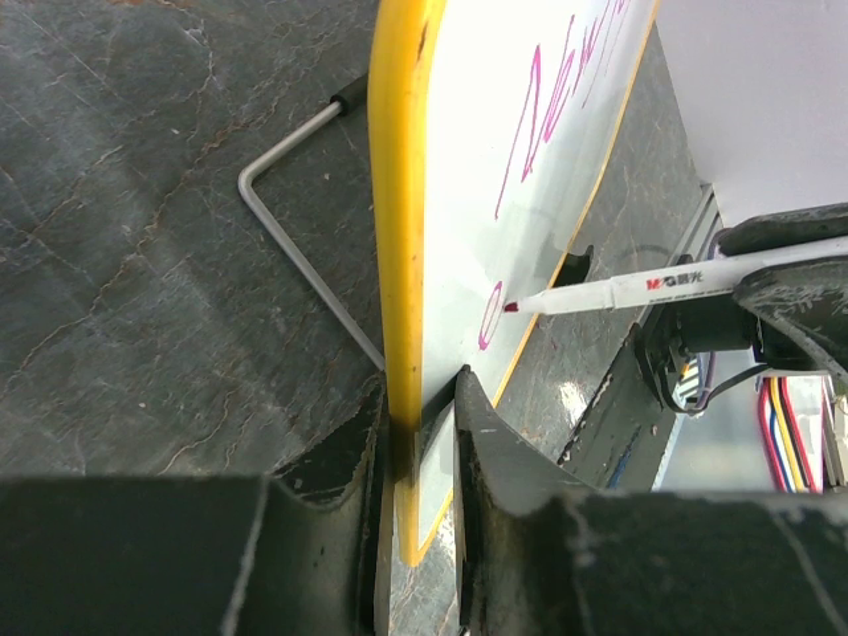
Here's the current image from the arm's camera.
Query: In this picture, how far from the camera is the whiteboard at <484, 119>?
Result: Around 8.3 centimeters.
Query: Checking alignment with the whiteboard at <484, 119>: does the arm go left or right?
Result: My answer: right.
